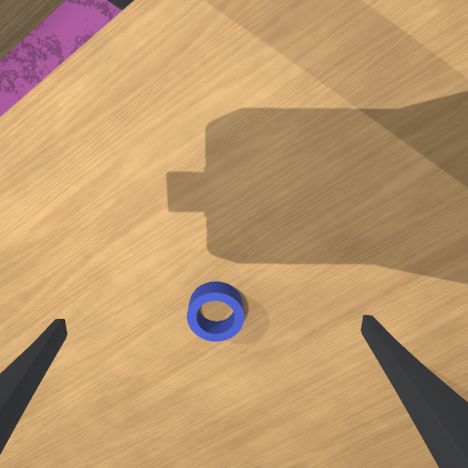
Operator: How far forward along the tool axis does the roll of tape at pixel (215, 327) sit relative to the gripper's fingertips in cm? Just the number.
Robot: 16.3
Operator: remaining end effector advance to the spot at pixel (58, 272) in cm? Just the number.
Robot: 17.8
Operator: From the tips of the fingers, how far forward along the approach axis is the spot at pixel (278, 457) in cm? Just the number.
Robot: 16.9
